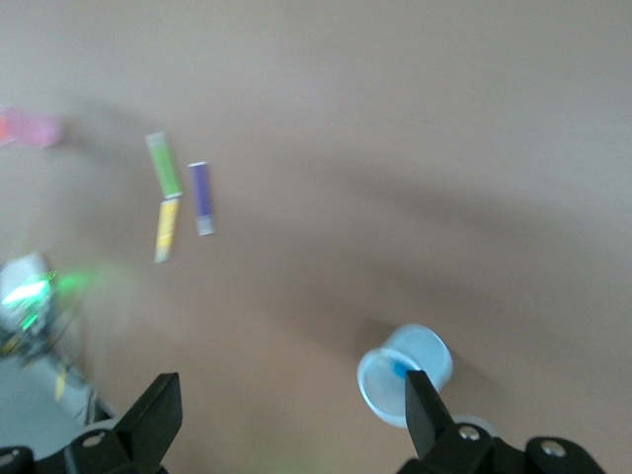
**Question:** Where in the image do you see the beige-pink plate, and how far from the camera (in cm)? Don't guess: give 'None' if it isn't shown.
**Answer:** None

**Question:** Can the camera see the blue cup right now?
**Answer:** Yes.

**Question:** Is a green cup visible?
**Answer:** No.

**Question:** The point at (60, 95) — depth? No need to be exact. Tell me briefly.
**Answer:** Roughly 91 centimeters from the viewpoint.

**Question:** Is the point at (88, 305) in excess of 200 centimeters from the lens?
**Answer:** No.

